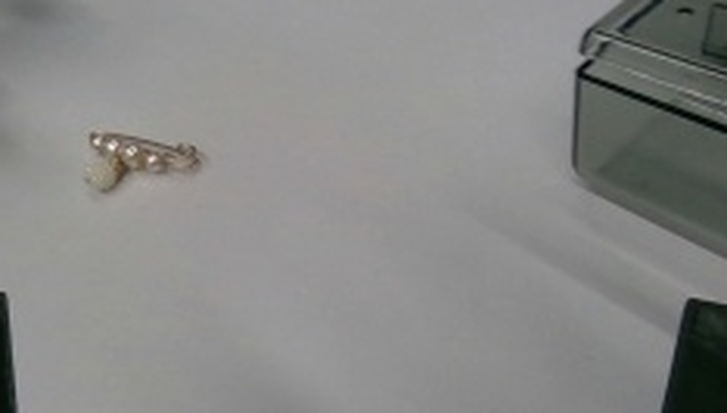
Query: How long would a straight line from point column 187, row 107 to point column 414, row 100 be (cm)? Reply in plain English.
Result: The distance from point column 187, row 107 to point column 414, row 100 is 9.1 centimeters.
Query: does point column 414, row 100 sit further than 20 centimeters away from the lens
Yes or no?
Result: Yes.
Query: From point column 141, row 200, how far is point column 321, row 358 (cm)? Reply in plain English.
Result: The distance from point column 141, row 200 to point column 321, row 358 is 9.8 centimeters.
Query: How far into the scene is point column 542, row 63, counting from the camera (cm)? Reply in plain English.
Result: Relative to the camera, point column 542, row 63 sits at a depth of 24.5 centimeters.
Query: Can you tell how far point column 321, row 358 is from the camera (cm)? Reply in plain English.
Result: The estimated depth of point column 321, row 358 from the camera is 18.5 centimeters.
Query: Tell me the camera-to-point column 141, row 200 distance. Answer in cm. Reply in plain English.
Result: The distance from the camera to point column 141, row 200 is 23.8 centimeters.
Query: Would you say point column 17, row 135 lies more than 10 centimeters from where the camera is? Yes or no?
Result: Yes.
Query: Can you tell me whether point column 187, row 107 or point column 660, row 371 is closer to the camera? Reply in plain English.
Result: Comparing how far point column 187, row 107 and point column 660, row 371 are from the camera, the nearer is point column 660, row 371.
